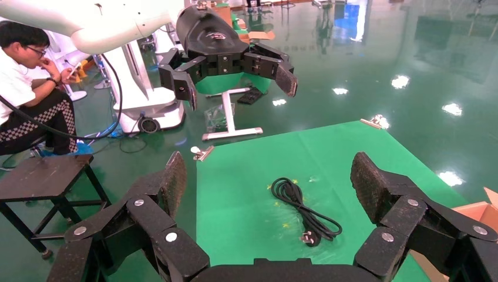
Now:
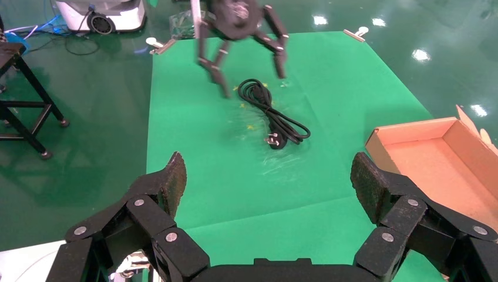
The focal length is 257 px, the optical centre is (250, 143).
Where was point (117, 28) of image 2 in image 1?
[161, 127]
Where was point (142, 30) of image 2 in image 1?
[182, 125]
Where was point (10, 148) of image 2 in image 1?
hidden
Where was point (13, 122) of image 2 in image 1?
[75, 219]
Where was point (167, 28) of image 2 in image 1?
[202, 121]
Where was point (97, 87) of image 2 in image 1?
hidden
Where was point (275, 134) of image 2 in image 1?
[309, 232]
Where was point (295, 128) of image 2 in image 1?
[327, 224]
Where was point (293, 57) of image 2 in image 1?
[317, 151]
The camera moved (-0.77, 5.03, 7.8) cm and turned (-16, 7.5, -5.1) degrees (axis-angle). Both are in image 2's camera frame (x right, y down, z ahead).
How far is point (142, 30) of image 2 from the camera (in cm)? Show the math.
Match in image 1: (182, 125)
Lens distortion: small
Without the rotation = (182, 125) rotated by (16, -7.5, 5.1) degrees = (144, 38)
Disparity in y = 38 − 30 = 8 px, too small to triangulate
Estimated depth ≈ 225.2 cm
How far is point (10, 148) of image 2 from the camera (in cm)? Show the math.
Match in image 1: hidden, so can't triangulate
Estimated depth ≈ 140.0 cm
